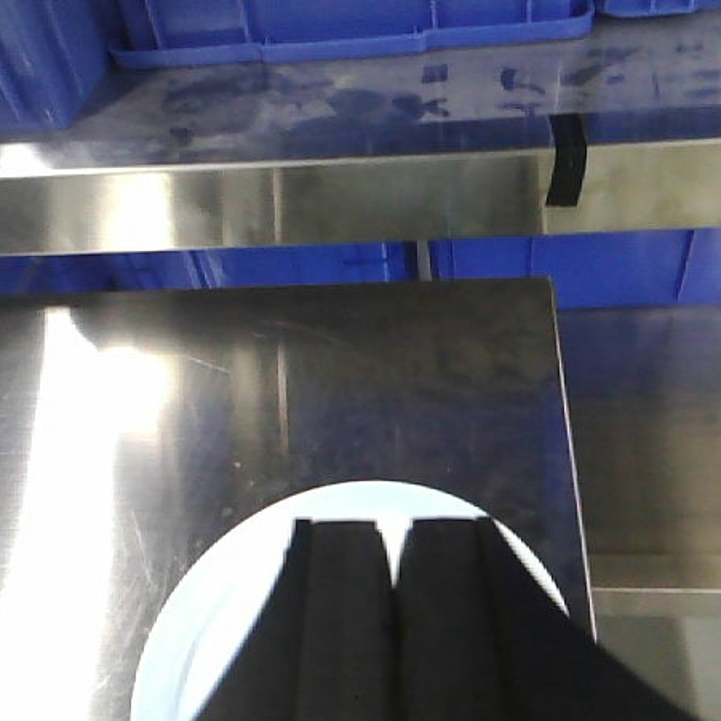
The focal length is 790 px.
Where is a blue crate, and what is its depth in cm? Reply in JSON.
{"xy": [173, 32], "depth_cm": 54.6}
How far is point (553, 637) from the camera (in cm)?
8.4
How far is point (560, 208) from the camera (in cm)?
46.4
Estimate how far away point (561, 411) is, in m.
0.438
